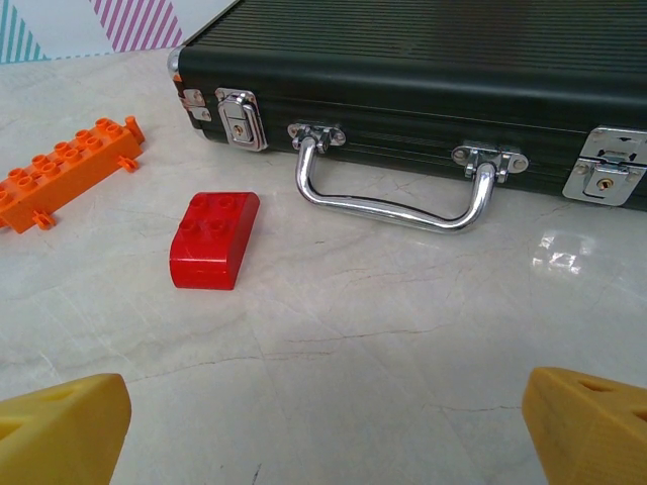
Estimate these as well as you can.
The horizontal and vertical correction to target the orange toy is 16.4 cm to the left and 0.1 cm up.
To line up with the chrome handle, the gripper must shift right.
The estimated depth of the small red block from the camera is 20.0 cm.
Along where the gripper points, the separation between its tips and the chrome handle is 12.8 cm.
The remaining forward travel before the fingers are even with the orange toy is 18.3 cm.
